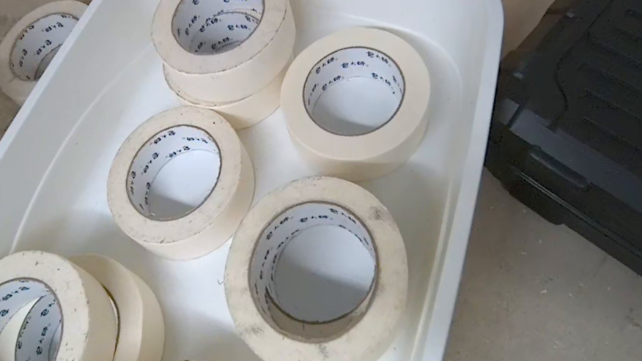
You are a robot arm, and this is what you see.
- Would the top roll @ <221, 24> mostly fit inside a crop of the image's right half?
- No.
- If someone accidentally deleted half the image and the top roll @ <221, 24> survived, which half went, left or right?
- Right.
